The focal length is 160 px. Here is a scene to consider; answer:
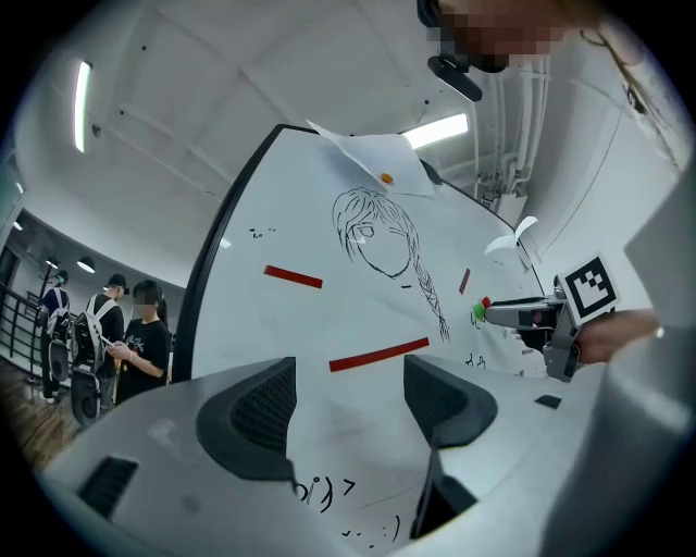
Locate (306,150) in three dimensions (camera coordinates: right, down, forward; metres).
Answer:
(-0.093, -0.268, 0.287)

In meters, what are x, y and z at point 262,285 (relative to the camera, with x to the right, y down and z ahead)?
(-0.089, 0.007, 0.155)

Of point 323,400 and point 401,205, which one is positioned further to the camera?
point 401,205

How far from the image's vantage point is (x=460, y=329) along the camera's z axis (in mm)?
221

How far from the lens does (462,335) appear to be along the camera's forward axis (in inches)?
8.56

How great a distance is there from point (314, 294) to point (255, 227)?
0.111 m

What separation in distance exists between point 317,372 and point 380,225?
221mm

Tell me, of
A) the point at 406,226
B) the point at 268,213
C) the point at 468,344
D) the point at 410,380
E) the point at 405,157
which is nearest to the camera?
the point at 410,380

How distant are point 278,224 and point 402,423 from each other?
273 millimetres

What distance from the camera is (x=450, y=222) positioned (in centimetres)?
35.8

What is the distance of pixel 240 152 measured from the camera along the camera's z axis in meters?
1.765

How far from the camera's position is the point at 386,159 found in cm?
32.9

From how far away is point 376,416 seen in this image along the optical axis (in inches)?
5.36

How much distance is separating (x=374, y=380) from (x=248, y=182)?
31.1 cm

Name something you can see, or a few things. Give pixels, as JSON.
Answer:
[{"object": "ceiling strip light", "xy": [83, 103]}]

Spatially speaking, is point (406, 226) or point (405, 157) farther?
point (405, 157)

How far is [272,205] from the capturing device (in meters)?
0.201

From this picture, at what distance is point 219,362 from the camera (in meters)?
0.113
